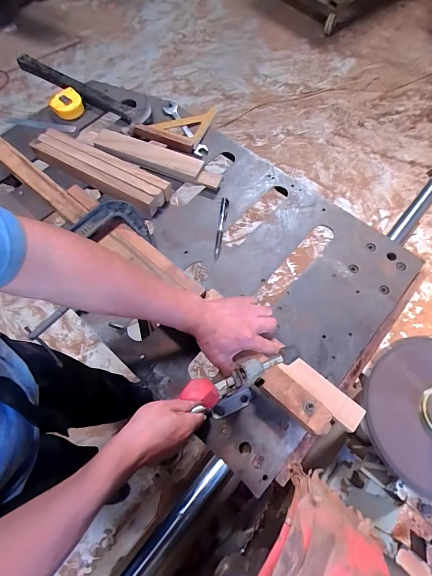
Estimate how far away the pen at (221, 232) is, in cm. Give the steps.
Edges: (226, 197), (215, 260)
Actual size parallel to the image plane ≈ 12.7 cm
Apparent size = √((226 - 215)² + (260 - 197)²) = 64 px
Focal length ≈ 320 px
Depth = focal length · actual size / apparent size = 320 · 12.7 / 64 = 63.5 cm
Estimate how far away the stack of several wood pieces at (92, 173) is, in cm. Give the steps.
Edges: (39, 135), (164, 204)
Actual size parallel to the image plane ≈ 29.6 cm
Apparent size = √((164 - 39)² + (204 - 135)²) = 143 px
Depth = focal length · actual size / apparent size = 320 · 29.6 / 143 = 66.2 cm
